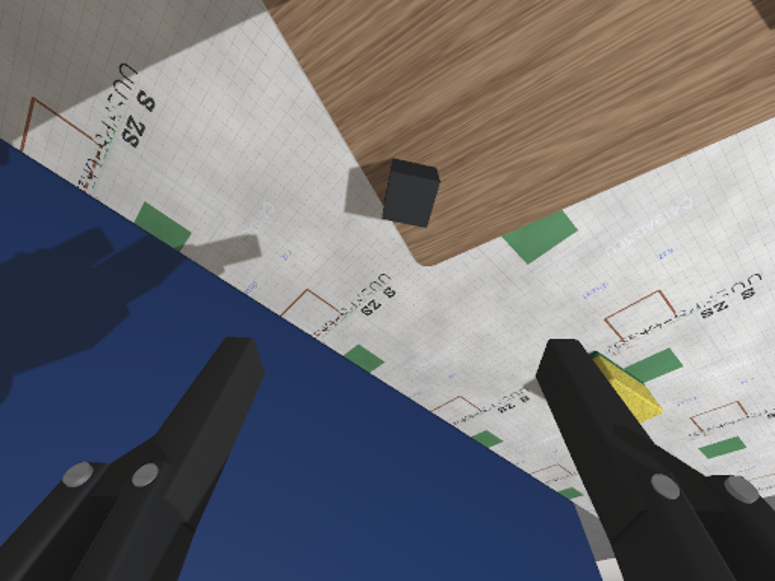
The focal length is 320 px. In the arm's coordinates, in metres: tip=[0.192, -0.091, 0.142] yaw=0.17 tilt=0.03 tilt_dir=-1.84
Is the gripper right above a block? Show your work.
Block: at (410, 192)
Where the gripper would land: (401, 204)
Offset right in the image ≈ 0.006 m
Offset up in the image ≈ 0.008 m
Image right, in the arm's axes = (cos(yaw), sin(yaw)) = (cos(0.17), sin(0.17)) = (0.986, 0.169)
Image up, in the arm's axes = (-sin(yaw), cos(yaw)) = (-0.169, 0.986)
Move = offset right * image right + offset up * image up = 0.006 * (0.986, 0.169) + 0.008 * (-0.169, 0.986) = (0.005, 0.009) m
Target = tip + move = (0.192, -0.091) + (0.005, 0.009) = (0.197, -0.082) m
Length of the move = sqrt(0.005^2 + 0.009^2) = 0.010 m
Lined up (within 0.02 m)? 0.010 < 0.02, so yes
